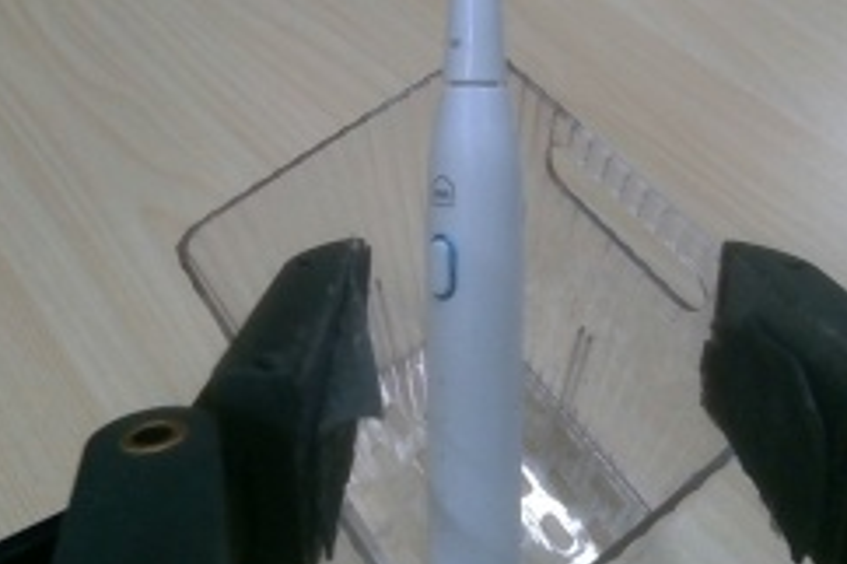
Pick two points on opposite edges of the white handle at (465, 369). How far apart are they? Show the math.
Actual size ≈ 2.3 cm
Edges: (428, 369), (523, 369)
Size in the image = 523 − 428 = 95 px
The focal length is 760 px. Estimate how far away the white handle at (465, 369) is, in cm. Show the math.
Depth = focal length × actual size ÷ size in the image = 760 × 2.3 ÷ 95 = 18.4 cm
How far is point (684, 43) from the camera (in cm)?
36.0
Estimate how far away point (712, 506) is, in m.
0.24
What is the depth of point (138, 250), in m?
0.29
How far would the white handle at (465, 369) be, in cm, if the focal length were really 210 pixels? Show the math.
Depth = focal length × actual size ÷ size in the image = 210 × 2.3 ÷ 95 = 5.1 cm
